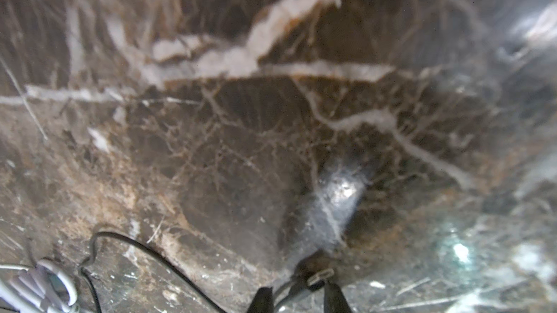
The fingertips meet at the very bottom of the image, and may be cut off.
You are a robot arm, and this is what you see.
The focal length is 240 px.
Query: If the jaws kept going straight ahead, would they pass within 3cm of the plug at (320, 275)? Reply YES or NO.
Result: YES
